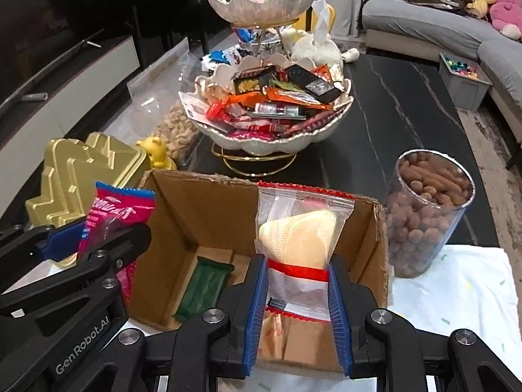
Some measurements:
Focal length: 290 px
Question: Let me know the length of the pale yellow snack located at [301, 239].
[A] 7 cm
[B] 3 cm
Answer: [B]

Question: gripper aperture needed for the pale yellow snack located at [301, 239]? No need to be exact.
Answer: 2 cm

